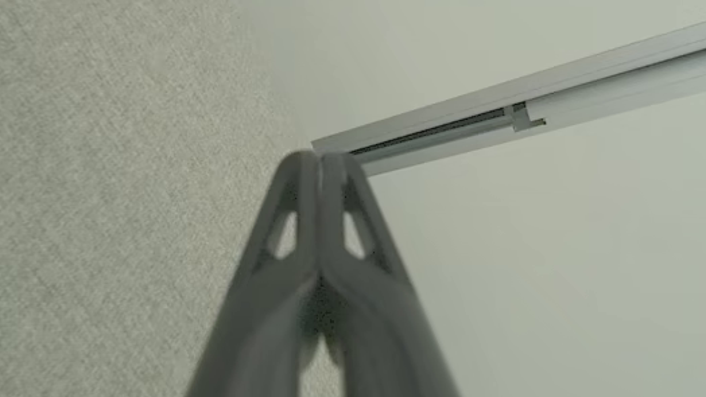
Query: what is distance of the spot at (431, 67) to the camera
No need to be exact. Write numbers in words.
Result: seven hundred twelve millimetres
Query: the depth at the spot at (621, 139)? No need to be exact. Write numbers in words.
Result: seven hundred thirty-three millimetres
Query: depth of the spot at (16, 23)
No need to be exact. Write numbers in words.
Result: two hundred five millimetres
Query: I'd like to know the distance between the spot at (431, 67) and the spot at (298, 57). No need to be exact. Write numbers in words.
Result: one hundred forty-eight millimetres
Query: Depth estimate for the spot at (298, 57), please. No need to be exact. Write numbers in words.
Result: seven hundred twenty-one millimetres
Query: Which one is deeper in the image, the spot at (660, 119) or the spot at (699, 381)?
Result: the spot at (699, 381)
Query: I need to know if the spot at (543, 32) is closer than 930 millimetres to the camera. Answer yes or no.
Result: yes
